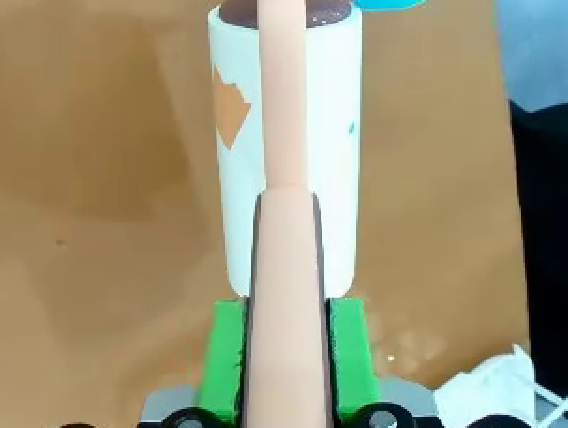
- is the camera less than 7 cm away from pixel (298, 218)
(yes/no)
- No
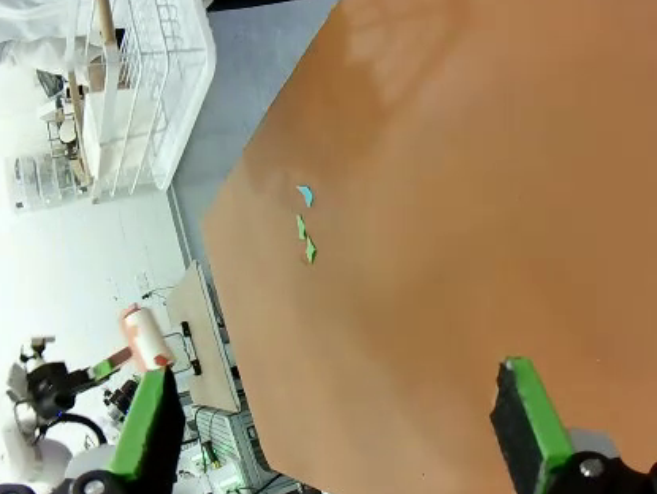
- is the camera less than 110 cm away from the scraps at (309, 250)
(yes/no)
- Yes
